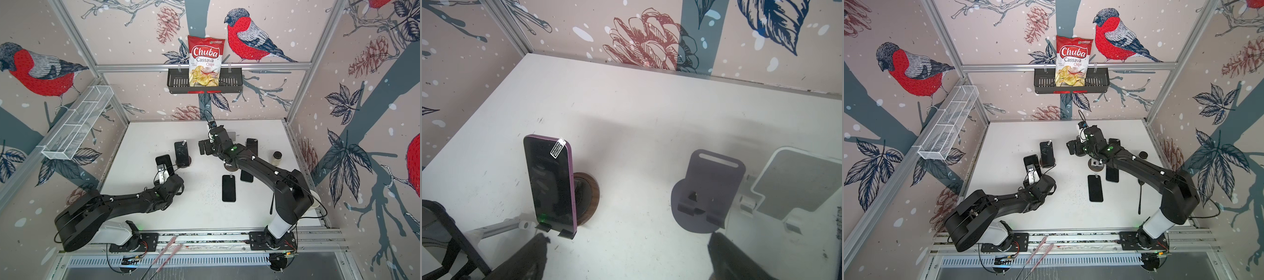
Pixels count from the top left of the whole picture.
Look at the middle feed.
By how much, and which way, is the empty purple stand at (708, 190) off to the side of the gripper? Answer in inches. right 3.9
whats the distance gripper tips -> the wooden-base stand at (588, 198)
Answer in inches. Digits only. 8.8
Approach-axis distance from fingertips to the empty purple stand at (708, 190), please. Answer in inches. Digits only. 4.1
